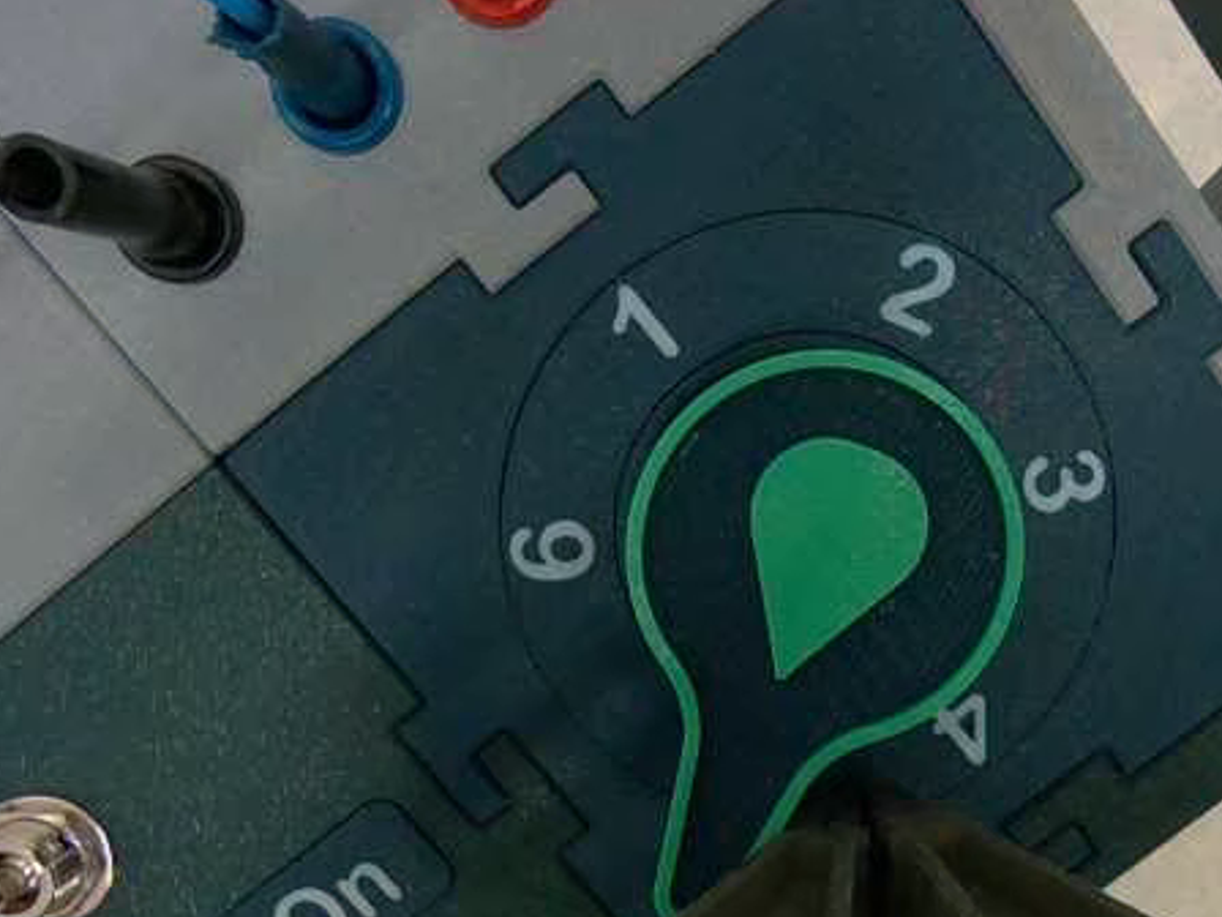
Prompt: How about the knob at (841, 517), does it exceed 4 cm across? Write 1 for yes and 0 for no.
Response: 0

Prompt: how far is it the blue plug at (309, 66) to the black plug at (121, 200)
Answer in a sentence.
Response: Between the blue plug at (309, 66) and the black plug at (121, 200), the distance is 2.2 cm.

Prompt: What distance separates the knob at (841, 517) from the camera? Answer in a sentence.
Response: The knob at (841, 517) is at a depth of 12.0 cm.

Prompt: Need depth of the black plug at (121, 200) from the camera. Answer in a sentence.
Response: The range from the camera to the black plug at (121, 200) is 11.2 cm.

